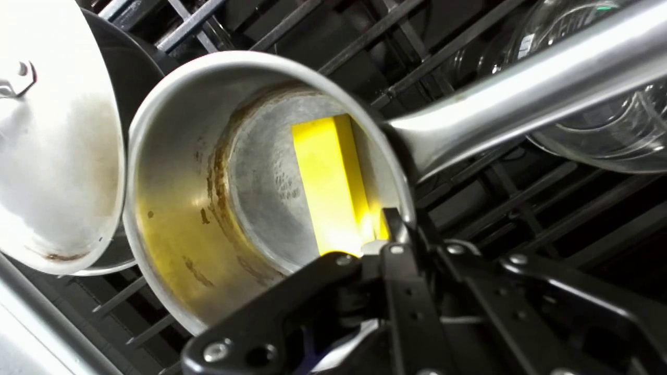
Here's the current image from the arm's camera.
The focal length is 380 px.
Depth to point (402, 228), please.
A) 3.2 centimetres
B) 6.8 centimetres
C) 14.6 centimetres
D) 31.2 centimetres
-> C
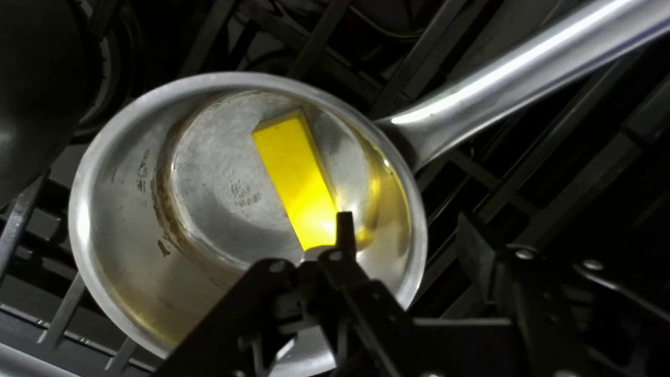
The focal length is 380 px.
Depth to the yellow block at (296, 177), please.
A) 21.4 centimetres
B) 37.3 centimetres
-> A
